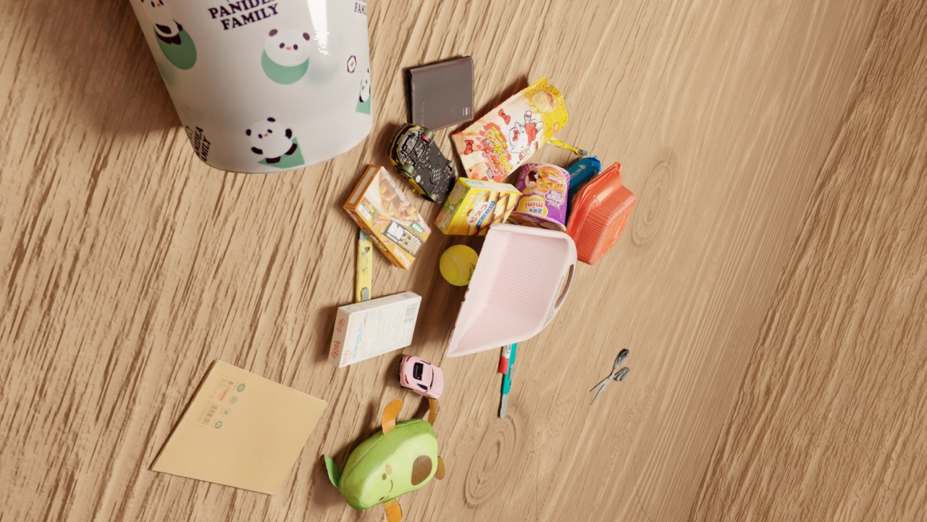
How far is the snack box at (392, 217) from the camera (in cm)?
93.1
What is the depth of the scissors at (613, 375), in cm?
169.3
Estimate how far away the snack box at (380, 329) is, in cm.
96.6
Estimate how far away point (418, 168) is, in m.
0.924
